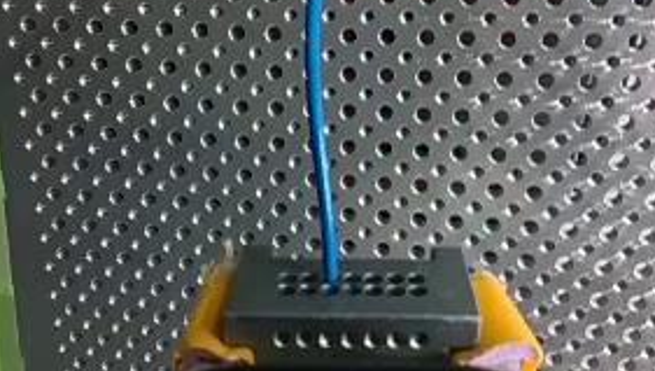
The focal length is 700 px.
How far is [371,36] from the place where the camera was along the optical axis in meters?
0.36

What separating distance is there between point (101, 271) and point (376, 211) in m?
0.18

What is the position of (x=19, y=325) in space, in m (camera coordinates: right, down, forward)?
(-0.204, 0.093, 0.472)

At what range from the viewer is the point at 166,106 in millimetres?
396

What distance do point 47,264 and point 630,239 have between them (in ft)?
1.14

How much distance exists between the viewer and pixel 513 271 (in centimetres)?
38.9

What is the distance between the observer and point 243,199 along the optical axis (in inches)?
15.99

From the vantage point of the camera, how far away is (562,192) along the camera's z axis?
1.206 ft

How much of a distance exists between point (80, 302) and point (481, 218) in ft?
0.85

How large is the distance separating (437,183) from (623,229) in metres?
0.10

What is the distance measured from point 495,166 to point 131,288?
23.8 centimetres

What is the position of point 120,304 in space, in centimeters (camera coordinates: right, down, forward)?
(-13.2, 7.6, 44.9)

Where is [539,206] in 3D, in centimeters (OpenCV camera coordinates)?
(11.3, 1.1, 37.3)

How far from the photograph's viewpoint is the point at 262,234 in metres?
0.41

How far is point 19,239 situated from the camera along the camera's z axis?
0.45 metres

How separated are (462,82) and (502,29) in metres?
0.03

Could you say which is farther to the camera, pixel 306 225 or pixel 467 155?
pixel 306 225

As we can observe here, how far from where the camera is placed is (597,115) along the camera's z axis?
1.149ft

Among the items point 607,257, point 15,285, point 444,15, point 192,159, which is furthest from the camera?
point 15,285

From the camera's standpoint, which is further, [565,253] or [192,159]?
[192,159]

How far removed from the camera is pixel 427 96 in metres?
0.36

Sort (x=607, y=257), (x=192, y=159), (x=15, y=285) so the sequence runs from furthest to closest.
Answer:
(x=15, y=285)
(x=192, y=159)
(x=607, y=257)

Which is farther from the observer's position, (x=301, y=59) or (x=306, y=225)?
(x=306, y=225)
